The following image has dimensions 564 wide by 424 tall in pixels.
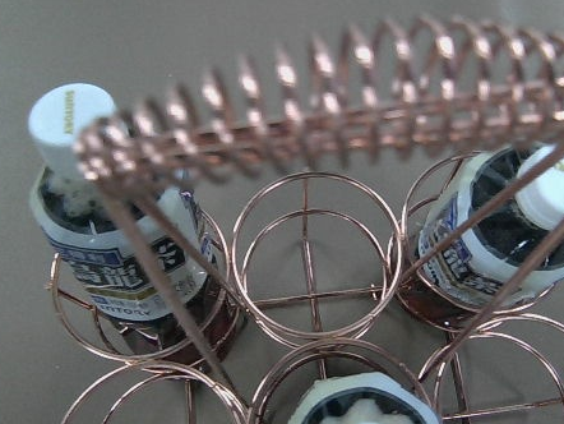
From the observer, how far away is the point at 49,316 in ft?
1.332

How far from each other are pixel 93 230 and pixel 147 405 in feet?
0.656

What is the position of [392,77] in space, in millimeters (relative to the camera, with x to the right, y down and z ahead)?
(87, -105, 469)

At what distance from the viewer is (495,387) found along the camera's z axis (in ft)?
1.248

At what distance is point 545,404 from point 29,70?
0.448 metres

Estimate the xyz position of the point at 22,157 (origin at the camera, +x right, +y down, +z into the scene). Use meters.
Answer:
(-0.191, -0.040, 0.450)

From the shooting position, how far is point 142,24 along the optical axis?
1.608 ft

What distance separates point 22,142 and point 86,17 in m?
0.118

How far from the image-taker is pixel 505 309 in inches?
13.77

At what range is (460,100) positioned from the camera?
0.365ft

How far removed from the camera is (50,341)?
15.74 inches

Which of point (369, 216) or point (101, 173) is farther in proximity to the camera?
point (369, 216)

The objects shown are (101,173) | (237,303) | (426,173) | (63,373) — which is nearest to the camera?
(101,173)

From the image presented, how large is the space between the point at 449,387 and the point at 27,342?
28.2 centimetres

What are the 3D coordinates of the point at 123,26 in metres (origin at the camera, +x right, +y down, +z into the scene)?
(-0.127, -0.148, 0.490)

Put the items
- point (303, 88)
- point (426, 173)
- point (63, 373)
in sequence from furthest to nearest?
point (303, 88) → point (426, 173) → point (63, 373)

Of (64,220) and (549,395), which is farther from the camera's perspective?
(549,395)

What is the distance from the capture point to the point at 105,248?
0.743ft

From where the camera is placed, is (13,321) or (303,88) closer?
(13,321)

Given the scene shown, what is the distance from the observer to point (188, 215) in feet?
0.856

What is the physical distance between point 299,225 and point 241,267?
0.168 ft

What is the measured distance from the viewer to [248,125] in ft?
0.369
